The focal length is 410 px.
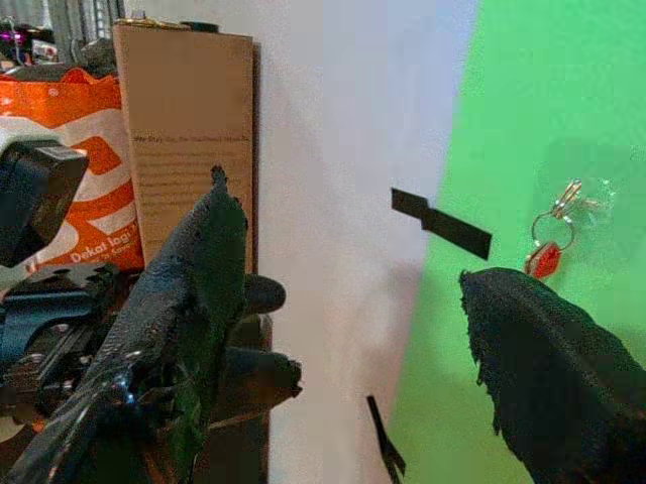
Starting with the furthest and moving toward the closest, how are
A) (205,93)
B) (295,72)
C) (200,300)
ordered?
(205,93) → (295,72) → (200,300)

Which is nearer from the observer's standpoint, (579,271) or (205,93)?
(579,271)

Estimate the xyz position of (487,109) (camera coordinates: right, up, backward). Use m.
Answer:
(0.097, 0.074, -0.231)

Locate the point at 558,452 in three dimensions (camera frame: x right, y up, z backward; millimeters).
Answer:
(40, -36, -67)

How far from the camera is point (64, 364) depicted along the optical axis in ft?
0.48

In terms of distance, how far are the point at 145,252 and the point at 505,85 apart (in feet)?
1.78

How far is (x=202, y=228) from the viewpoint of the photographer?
0.08 m

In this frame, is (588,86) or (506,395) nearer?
(506,395)

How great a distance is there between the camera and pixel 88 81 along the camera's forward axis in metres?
0.66

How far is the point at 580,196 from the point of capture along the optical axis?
0.19 metres

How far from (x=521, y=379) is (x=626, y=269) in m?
0.13

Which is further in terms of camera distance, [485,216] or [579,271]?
[485,216]

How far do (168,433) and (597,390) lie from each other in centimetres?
6.5

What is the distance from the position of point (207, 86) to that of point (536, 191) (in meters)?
0.46

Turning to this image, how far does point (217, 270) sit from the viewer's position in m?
0.08

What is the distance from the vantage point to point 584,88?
18.2 cm

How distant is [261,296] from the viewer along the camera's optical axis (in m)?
0.21

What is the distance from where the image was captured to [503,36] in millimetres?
216

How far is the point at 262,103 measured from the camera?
0.56m

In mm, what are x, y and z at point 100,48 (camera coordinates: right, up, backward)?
(-438, 378, -803)

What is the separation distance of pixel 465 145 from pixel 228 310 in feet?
0.70

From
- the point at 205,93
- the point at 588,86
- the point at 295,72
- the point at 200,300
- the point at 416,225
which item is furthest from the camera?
the point at 205,93

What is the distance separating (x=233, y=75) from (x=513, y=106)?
0.42m
